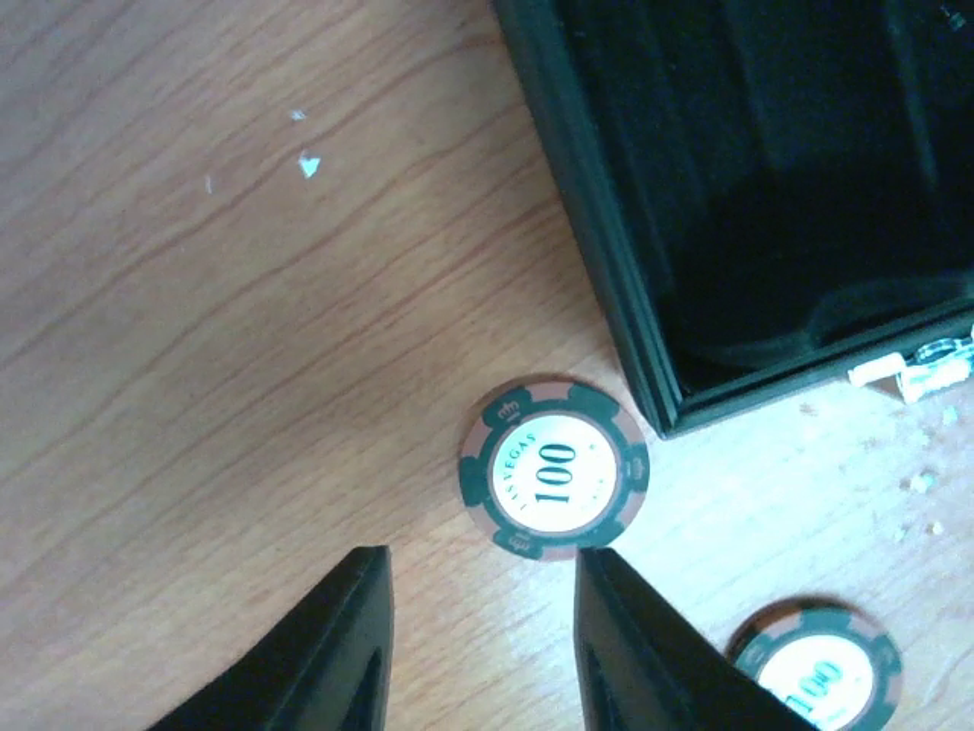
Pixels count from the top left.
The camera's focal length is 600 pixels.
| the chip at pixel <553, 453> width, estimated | 1.6 inches. |
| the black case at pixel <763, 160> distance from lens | 4.1 inches. |
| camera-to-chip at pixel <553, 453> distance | 4.9 inches. |
